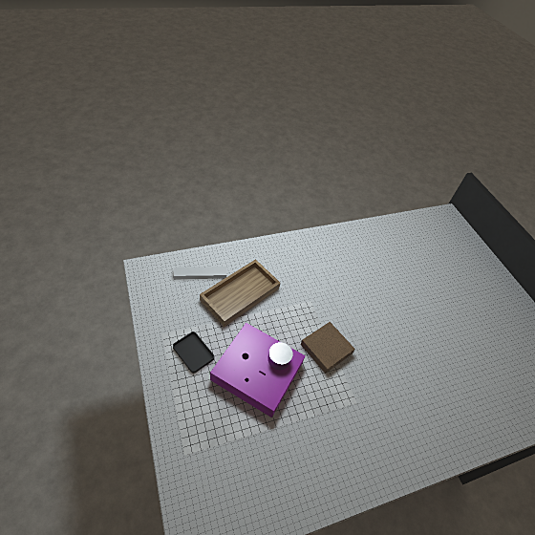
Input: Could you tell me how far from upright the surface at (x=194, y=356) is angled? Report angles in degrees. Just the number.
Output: 90
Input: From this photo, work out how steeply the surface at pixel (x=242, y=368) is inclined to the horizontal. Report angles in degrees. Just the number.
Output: 0
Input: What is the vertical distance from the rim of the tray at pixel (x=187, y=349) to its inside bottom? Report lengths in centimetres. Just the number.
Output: 0.9
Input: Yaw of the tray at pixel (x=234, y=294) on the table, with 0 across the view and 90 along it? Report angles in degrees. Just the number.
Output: 42
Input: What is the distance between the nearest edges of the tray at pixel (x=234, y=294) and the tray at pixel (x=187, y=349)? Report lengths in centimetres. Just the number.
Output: 6.8
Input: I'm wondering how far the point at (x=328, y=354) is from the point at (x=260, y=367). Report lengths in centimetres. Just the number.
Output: 17.4
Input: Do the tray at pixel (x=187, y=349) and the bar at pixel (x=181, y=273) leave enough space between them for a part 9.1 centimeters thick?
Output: Yes
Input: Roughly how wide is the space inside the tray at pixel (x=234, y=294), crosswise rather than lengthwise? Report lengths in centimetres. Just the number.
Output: 8.8
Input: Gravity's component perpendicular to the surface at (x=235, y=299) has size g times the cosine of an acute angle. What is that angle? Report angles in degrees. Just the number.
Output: 0
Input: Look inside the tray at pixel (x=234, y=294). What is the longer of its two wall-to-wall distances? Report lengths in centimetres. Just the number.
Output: 17.9
